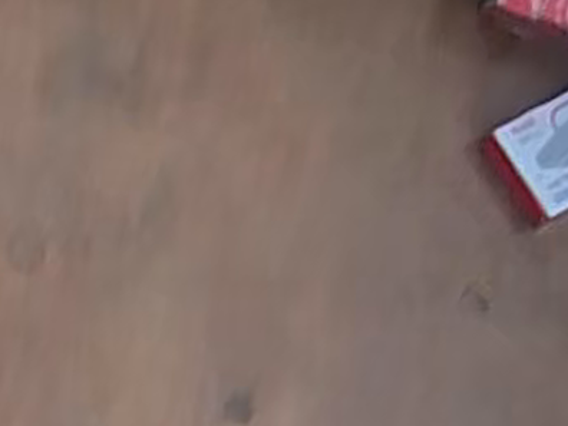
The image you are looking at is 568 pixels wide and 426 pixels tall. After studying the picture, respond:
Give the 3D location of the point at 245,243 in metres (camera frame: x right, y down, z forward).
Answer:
(-0.014, 0.011, 0.415)

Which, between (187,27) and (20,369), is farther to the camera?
(187,27)

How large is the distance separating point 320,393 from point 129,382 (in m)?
0.07

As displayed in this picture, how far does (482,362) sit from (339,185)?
0.08m

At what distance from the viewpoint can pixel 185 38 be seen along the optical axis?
436mm

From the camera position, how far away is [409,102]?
1.443ft

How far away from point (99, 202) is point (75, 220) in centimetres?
1.1

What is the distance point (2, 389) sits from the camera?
0.39m

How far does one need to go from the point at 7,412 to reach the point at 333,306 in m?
0.12

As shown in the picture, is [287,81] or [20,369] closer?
[20,369]

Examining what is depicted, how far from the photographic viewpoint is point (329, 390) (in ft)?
1.33

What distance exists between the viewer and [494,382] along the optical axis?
412 mm

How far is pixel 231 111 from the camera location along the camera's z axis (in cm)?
43.2

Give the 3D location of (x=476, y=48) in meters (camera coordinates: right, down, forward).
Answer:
(0.074, -0.064, 0.448)

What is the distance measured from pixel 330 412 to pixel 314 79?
12.4cm

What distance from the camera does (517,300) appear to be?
16.65 inches

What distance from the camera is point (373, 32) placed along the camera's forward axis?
0.44 metres

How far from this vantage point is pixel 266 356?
0.41m

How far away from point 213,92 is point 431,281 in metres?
0.11

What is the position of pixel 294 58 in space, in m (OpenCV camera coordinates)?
(0.004, -0.059, 0.438)
